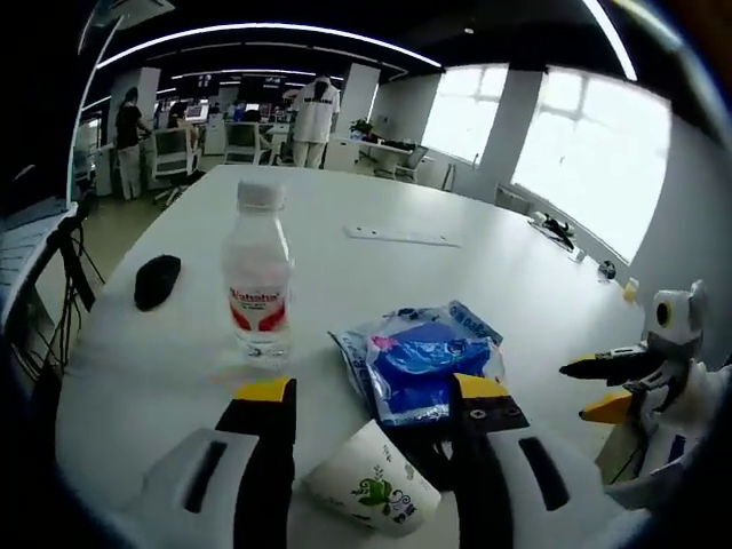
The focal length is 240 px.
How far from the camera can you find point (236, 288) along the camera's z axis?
0.15 meters

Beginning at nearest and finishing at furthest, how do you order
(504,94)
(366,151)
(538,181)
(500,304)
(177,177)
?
(500,304)
(177,177)
(538,181)
(504,94)
(366,151)

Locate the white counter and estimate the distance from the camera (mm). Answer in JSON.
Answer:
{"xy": [480, 285], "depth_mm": 453}

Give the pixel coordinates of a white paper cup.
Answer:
(373,492)

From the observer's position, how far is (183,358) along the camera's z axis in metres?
0.18

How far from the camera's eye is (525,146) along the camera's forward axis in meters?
2.24

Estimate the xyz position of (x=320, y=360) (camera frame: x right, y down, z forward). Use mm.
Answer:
(-55, 93, 238)

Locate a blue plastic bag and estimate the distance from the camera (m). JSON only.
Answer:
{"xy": [422, 361], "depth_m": 0.208}

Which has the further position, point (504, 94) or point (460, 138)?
point (460, 138)

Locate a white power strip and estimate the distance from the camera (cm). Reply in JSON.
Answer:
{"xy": [403, 238], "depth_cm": 53.8}

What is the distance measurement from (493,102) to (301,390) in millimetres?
4024

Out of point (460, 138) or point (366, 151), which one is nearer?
point (460, 138)

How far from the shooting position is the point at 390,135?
17.178 ft

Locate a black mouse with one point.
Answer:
(156, 280)

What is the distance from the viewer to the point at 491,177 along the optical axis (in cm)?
280.8

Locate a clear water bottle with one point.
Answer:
(256, 287)

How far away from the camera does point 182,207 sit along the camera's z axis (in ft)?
1.42

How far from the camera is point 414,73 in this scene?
4.13 m

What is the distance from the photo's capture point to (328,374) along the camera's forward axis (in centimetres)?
22.6

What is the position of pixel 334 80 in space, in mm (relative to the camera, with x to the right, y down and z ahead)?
(-920, -4595, 4381)

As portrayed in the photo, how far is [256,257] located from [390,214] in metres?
0.55

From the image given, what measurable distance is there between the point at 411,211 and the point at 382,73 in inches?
243.60

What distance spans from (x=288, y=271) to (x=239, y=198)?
61 mm
